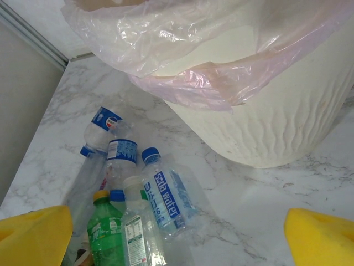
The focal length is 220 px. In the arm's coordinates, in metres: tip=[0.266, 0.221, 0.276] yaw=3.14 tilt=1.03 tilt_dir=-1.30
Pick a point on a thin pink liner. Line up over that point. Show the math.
Thin pink liner: at (193, 83)
Spot straight below the gripper: (258, 250)
Offset right in the picture: about 0.007 m, after correcting for the viewing angle (in raw pixels, the point is left of the landing spot)
Offset up in the picture: about 0.084 m
Picture right, in the arm's axes = (cos(yaw), sin(yaw)) = (cos(3.14), sin(3.14)) = (-1.000, 0.002)
Picture up, in the arm's axes = (-sin(yaw), cos(yaw)) = (-0.002, -1.000)
Move = offset right * picture right + offset up * picture up = 0.007 * (-1.000, 0.002) + 0.084 * (-0.002, -1.000) = (-0.007, -0.084) m
Target = tip + move = (0.266, 0.221) + (-0.007, -0.084) = (0.259, 0.137) m
Length of the move = sqrt((-0.007)^2 + (-0.084)^2) = 0.084 m
Lined up already (within 0.02 m)? 0.084 >= 0.02, so no
